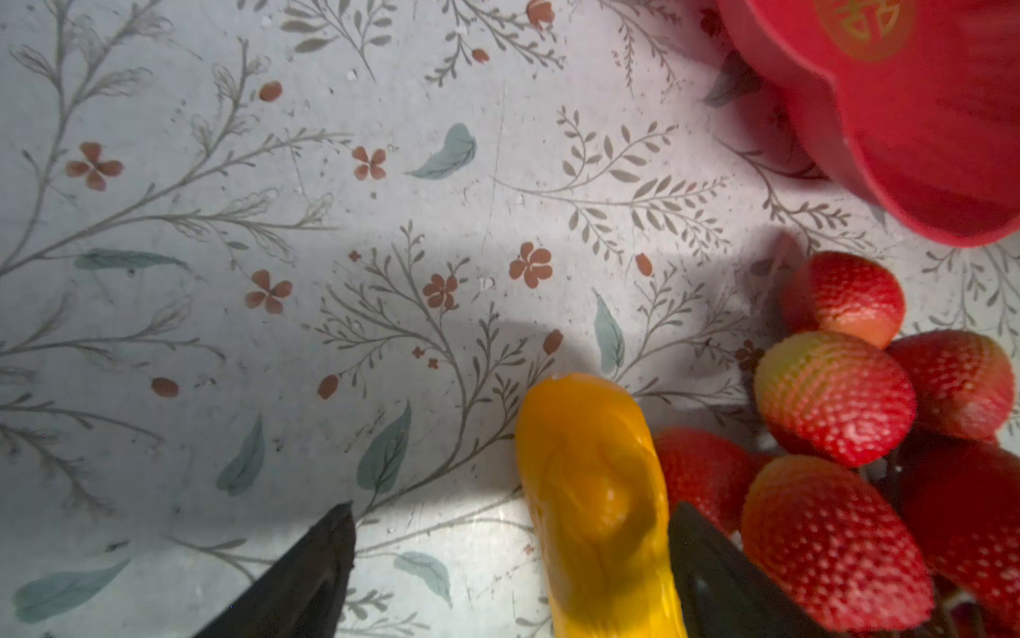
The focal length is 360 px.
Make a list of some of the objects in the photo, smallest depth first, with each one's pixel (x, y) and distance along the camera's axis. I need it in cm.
- red strawberry: [825, 535], 8.7 cm
- yellow plastic pepper: [592, 479], 9.6 cm
- red strawberry: [840, 398], 9.8 cm
- red strawberry: [706, 470], 11.9 cm
- red strawberry: [847, 293], 12.6 cm

